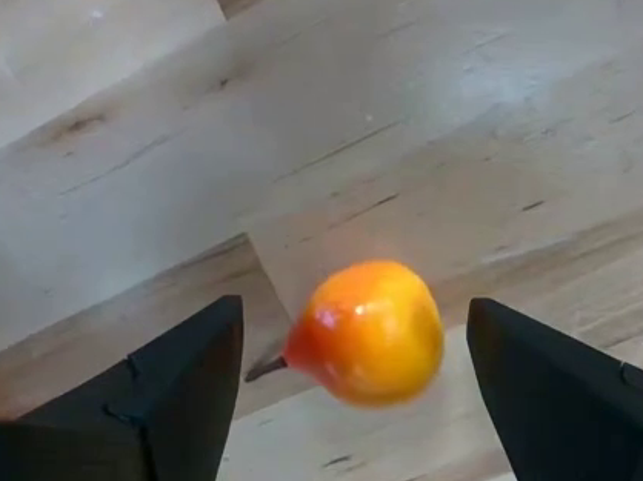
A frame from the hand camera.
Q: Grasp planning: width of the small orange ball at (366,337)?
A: 0.032 m
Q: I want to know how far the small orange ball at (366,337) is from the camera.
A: 0.104 m
